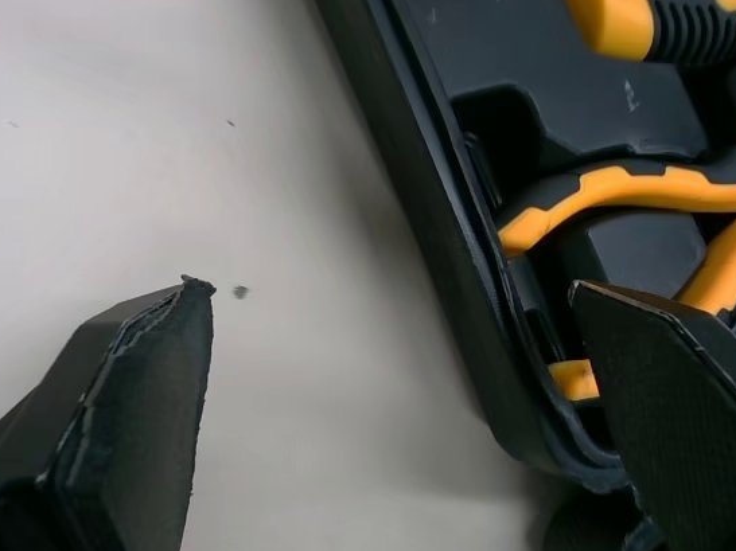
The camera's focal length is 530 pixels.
the spot at (716,311) or the spot at (581,434) nearer to camera -> The spot at (581,434).
Of the spot at (368,397) and the spot at (604,329), which sits deeper in the scene? -> The spot at (368,397).
I want to know how far the spot at (448,468) is from the spot at (716,311). In inches, please. -> 3 inches.
